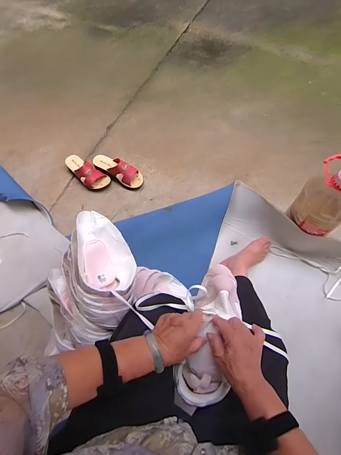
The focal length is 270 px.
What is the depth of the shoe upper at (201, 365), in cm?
53.0
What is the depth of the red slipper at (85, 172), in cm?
111.4
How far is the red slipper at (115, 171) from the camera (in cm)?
111.3
